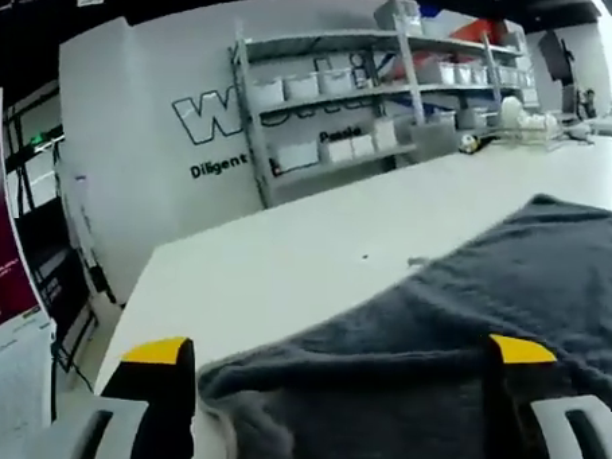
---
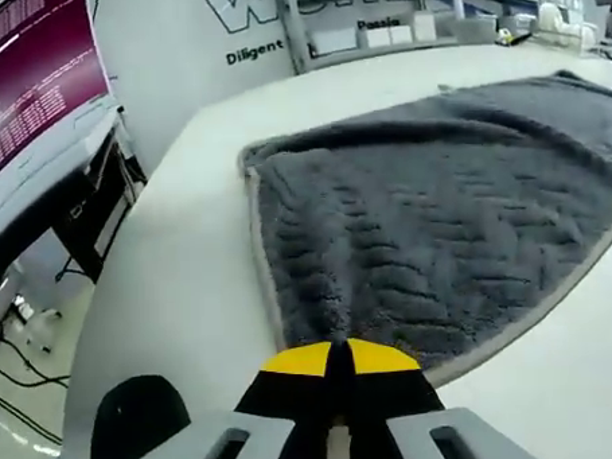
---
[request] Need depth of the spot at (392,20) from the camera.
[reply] 2.25 m from the camera.
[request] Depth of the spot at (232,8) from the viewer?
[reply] I'd estimate 1.92 m.
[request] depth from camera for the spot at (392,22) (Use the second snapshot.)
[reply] I'd say 2.26 m.
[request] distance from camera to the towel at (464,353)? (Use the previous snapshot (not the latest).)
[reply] Roughly 0.21 m.
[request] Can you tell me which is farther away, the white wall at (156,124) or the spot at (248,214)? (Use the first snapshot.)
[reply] The spot at (248,214) lies farther out.
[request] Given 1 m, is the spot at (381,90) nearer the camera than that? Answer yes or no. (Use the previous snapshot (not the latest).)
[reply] no
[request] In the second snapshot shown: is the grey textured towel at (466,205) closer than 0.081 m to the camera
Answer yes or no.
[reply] no
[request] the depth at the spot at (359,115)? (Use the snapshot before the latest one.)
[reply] I'd estimate 2.86 m.
